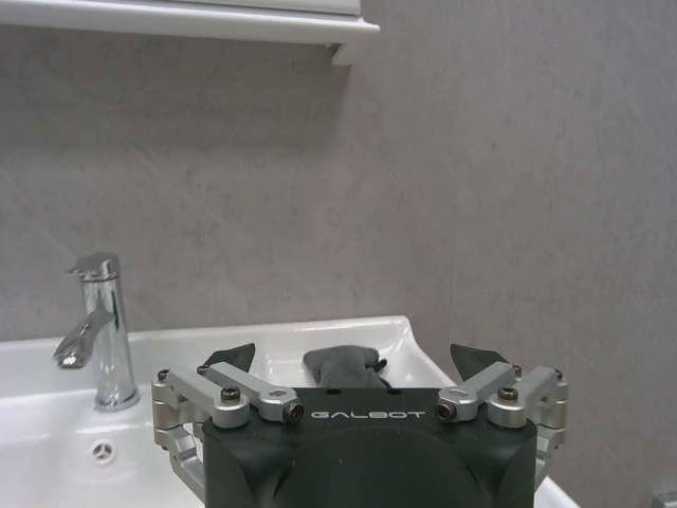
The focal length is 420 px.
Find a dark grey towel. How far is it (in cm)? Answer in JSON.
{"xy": [342, 365], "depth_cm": 51.8}
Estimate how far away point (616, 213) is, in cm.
69.1
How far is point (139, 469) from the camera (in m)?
0.468
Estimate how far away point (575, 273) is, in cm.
69.6
